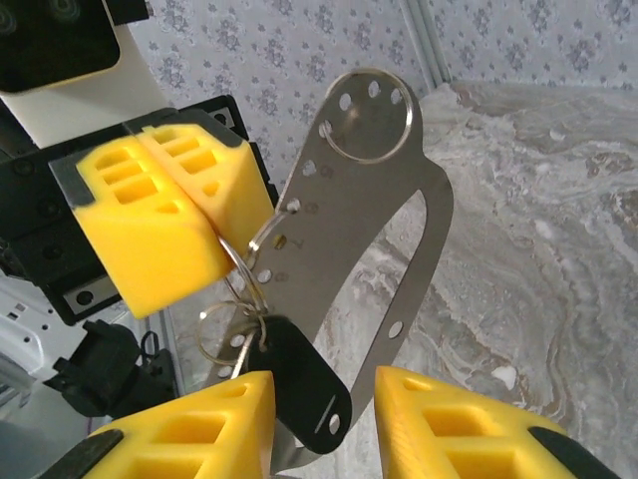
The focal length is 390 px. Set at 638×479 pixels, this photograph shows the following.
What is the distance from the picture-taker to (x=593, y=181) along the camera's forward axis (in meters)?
0.439

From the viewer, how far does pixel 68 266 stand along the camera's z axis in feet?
0.472

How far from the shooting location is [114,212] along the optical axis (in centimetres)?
9.4

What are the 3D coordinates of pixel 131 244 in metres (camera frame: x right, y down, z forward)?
(-0.045, 0.001, 0.093)

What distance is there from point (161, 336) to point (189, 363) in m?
0.106

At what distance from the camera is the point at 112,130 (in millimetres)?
142

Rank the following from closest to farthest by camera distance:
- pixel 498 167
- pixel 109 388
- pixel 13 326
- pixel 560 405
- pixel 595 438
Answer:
1. pixel 595 438
2. pixel 560 405
3. pixel 13 326
4. pixel 109 388
5. pixel 498 167

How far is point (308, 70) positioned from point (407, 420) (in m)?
0.767

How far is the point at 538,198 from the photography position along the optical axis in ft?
1.511

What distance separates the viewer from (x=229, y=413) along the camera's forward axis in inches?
2.76

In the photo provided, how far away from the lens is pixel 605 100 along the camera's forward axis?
53.2 cm

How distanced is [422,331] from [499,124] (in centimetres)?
38.8

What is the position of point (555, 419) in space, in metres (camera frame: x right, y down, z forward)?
(0.178, 0.136, 0.292)

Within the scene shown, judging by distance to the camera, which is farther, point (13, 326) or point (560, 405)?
point (13, 326)

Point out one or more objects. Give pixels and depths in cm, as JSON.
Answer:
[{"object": "table", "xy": [559, 249], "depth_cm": 39.6}]

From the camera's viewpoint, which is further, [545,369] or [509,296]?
[509,296]

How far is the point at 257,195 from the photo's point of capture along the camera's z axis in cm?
11.0

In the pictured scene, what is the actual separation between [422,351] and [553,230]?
0.644 feet
